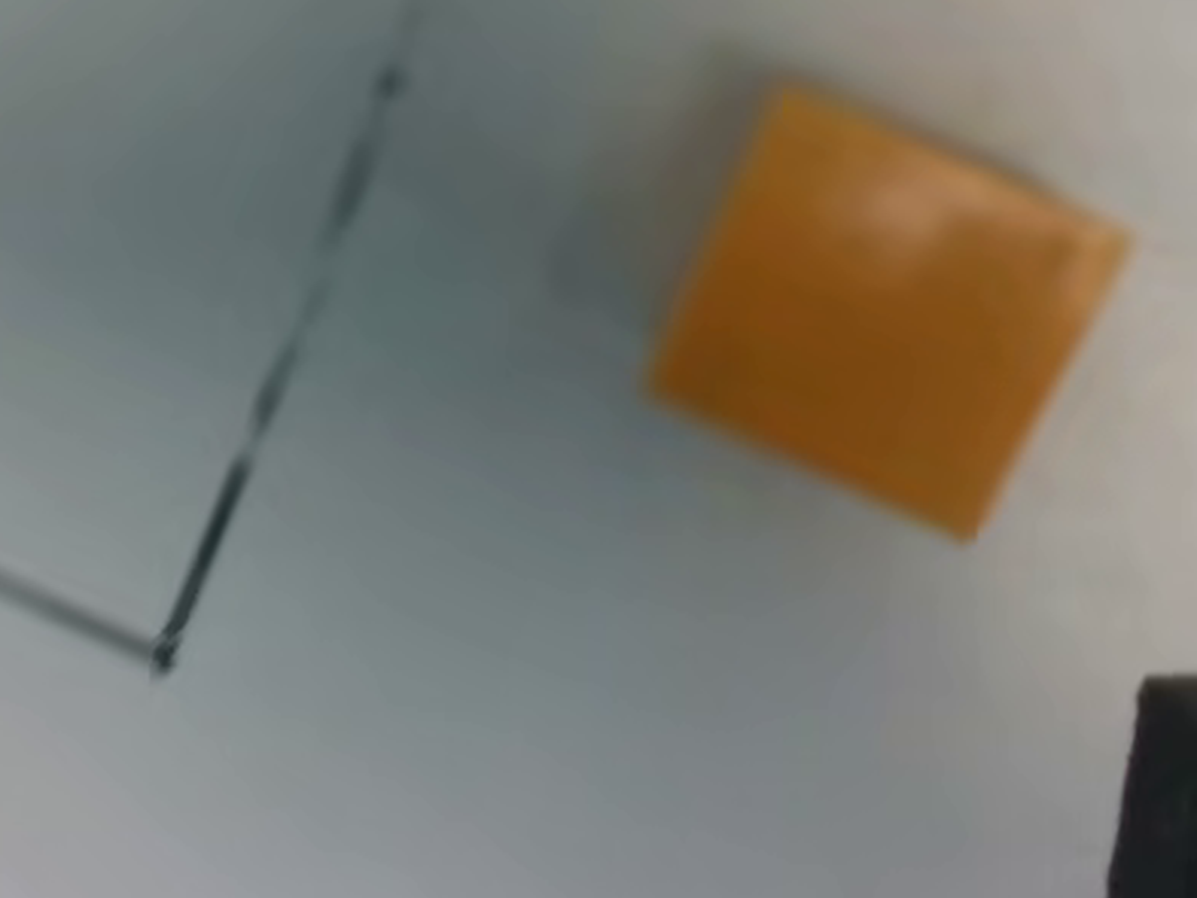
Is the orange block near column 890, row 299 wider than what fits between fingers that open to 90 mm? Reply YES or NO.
NO

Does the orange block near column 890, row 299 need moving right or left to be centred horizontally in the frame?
left

